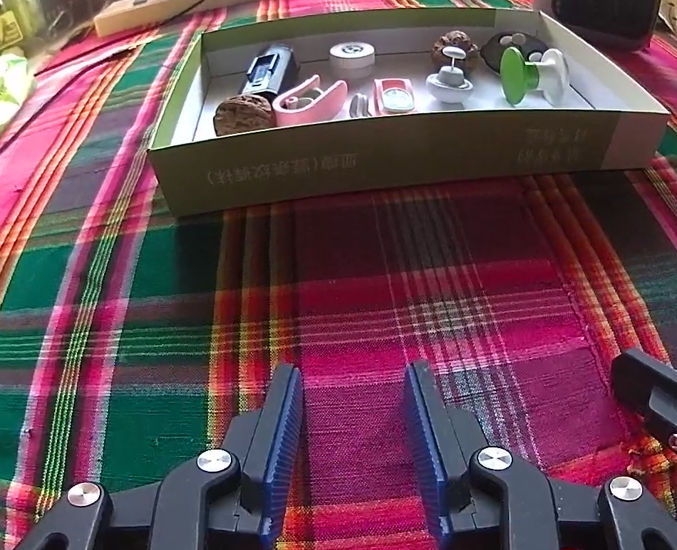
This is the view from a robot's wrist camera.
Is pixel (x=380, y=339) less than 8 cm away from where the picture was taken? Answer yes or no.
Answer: no
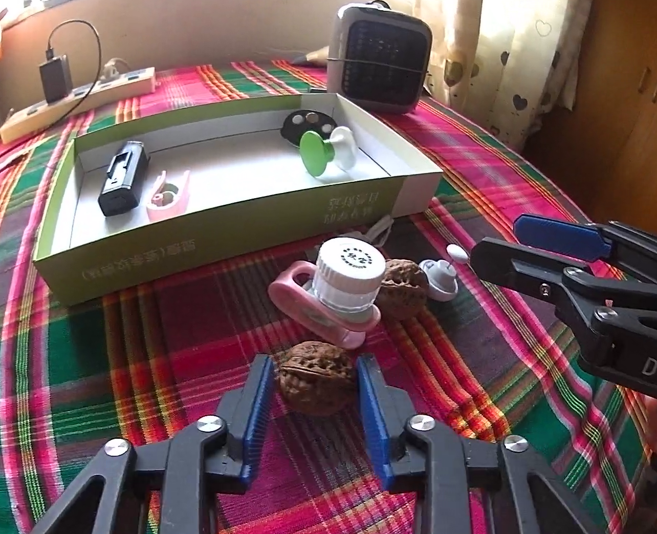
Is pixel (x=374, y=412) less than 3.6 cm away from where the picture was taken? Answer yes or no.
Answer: no
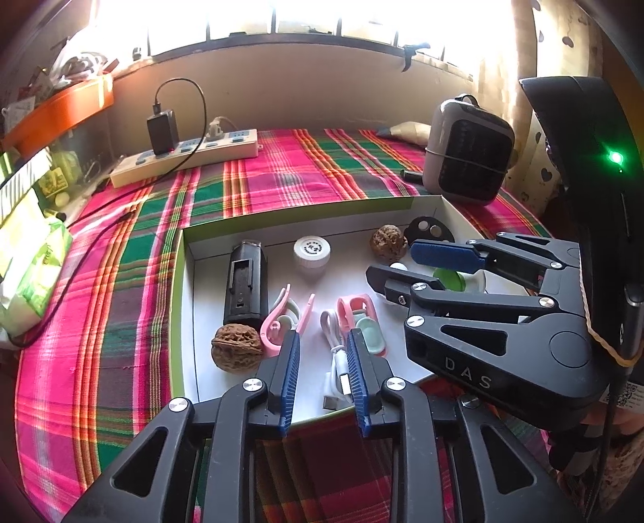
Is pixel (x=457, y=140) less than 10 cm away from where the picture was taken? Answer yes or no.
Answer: no
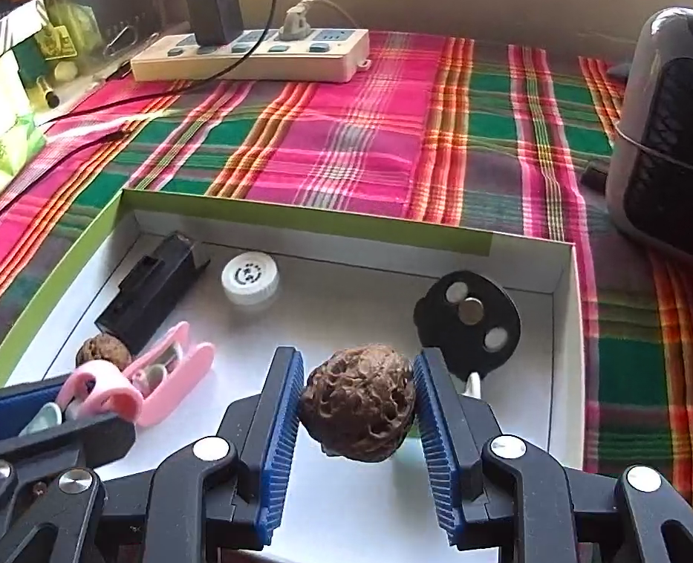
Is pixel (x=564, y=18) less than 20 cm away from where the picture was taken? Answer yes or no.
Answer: no
